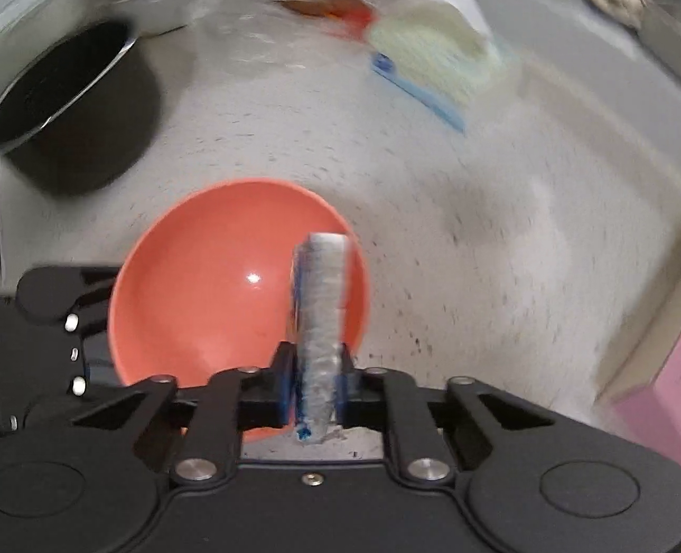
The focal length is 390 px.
1. For this image, is pixel [597, 190] less than 13 cm away from the camera?
A) No B) Yes
A) No
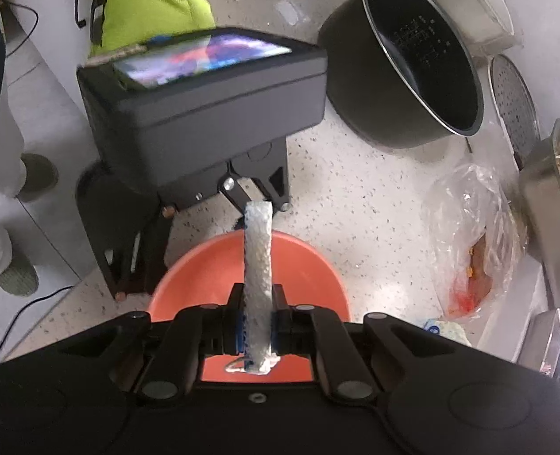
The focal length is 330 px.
2. For this image, is pixel [256, 285] less than 20 cm away from the camera?
A) No B) Yes
B) Yes
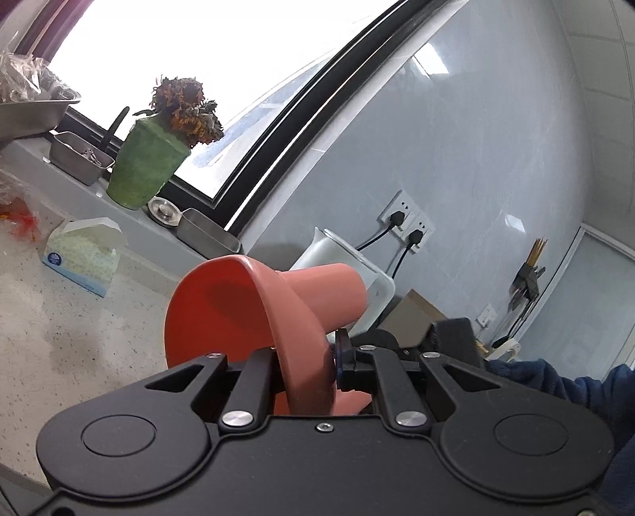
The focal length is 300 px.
3. For this image, is pixel [396, 37] less than 20 cm away from the camera?
A) Yes B) No
B) No
